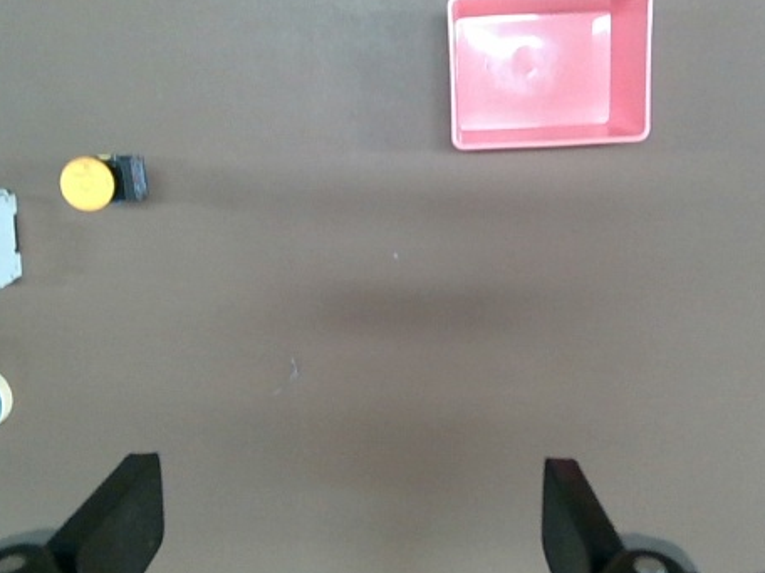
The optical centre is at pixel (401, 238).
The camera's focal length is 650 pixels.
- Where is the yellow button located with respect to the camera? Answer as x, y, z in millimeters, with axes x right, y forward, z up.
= (-233, 477, 42)
